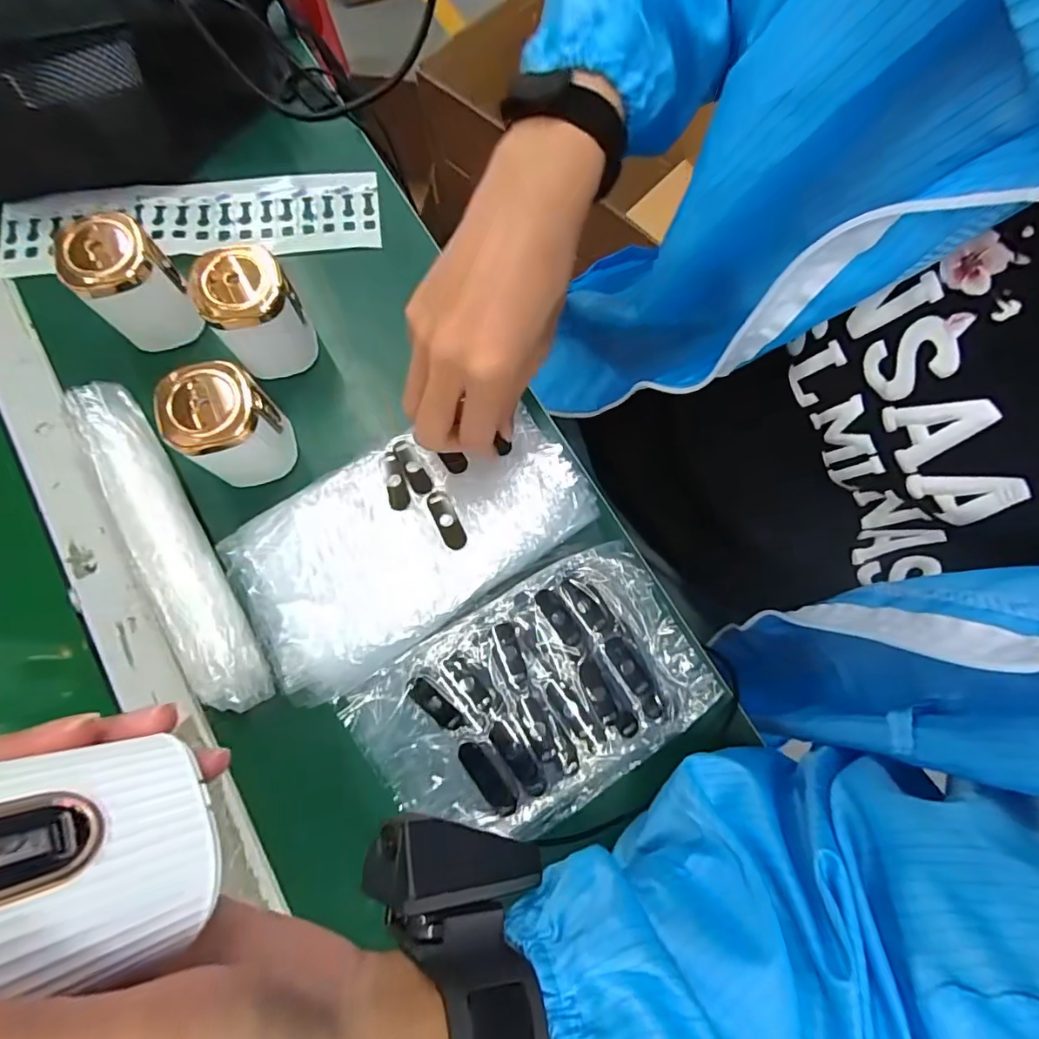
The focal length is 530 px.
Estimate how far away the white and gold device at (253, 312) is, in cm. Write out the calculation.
Opposite edges: (216, 248), (290, 377)
Physical size: about 9.9 cm
Size in pixels = sqrt((290 - 216)^2 + (377 - 248)^2) = 149 px
Distance = focal length * physical size / size in pixels = 530 * 9.9 / 149 = 35.2 cm
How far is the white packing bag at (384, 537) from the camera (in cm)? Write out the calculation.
Opposite edges: (253, 630), (565, 449)
Physical size: about 23.4 cm
Size in pixels = sqrt((565 - 253)^2 + (630 - 449)^2) = 361 px
Distance = focal length * physical size / size in pixels = 530 * 23.4 / 361 = 34.4 cm
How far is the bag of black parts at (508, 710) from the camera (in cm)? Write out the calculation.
Opposite edges: (393, 796), (673, 609)
Physical size: about 21.1 cm
Size in pixels = sqrt((673 - 393)^2 + (796 - 609)^2) = 337 px
Distance = focal length * physical size / size in pixels = 530 * 21.1 / 337 = 33.2 cm
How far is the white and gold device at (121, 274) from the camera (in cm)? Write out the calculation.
Opposite edges: (74, 219), (188, 344)
Physical size: about 11.5 cm
Size in pixels = sqrt((188 - 74)^2 + (344 - 219)^2) = 169 px
Distance = focal length * physical size / size in pixels = 530 * 11.5 / 169 = 36.1 cm
